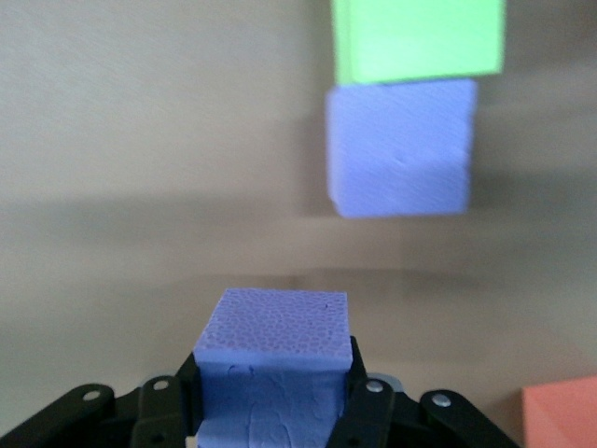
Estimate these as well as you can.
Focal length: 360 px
Picture a shutter sliding down over the image from the top. Which gets covered first: the small matte purple foam cube at [272, 350] or the green block at [390, 41]?
(A) the small matte purple foam cube
(B) the green block
B
If a banner gradually covered the image from the bottom up, which of the green block at [390, 41] or the purple block at [401, 137] would be hidden first?
(A) the green block
(B) the purple block
B
Putting the purple block at [401, 137] and the small matte purple foam cube at [272, 350] in a lunchbox without changing their sideways order in the image, on which side does the small matte purple foam cube at [272, 350] end up: left or right?
(A) left
(B) right
A
To bring the small matte purple foam cube at [272, 350] into the middle of the view after focusing on the purple block at [401, 137], should I tell the operator to pan right or left?
(A) left
(B) right
A
If the photo were a map with north at the top, would the small matte purple foam cube at [272, 350] be south of the purple block at [401, 137]?
(A) no
(B) yes
B
